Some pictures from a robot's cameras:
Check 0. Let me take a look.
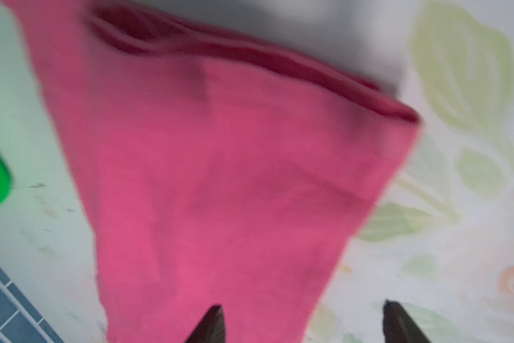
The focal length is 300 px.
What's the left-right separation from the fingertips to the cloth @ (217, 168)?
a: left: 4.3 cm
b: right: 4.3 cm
a
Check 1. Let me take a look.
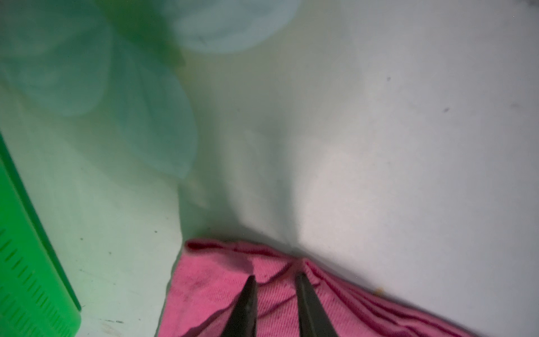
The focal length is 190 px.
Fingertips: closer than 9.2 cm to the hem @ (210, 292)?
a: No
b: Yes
b
